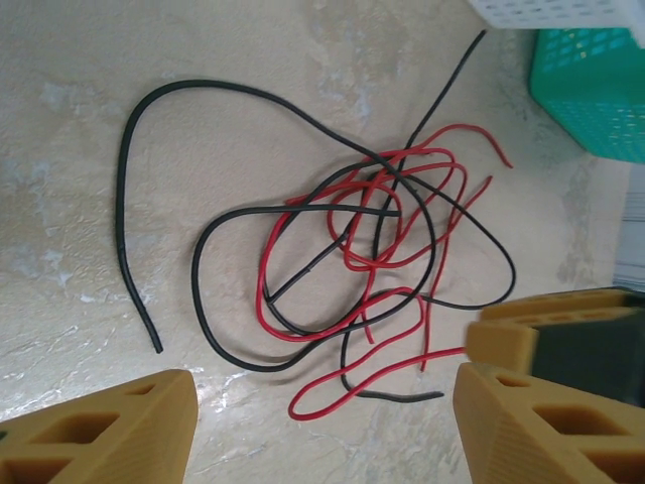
### Would the part of the teal basket near (588, 75) be in the half of this photo touching the neighbouring image if the neighbour went on the right?
yes

### Someone facing the camera is told to glance toward the teal basket near (588, 75). With 12 o'clock straight ahead, should they glance nearer 3 o'clock or 9 o'clock?
9 o'clock

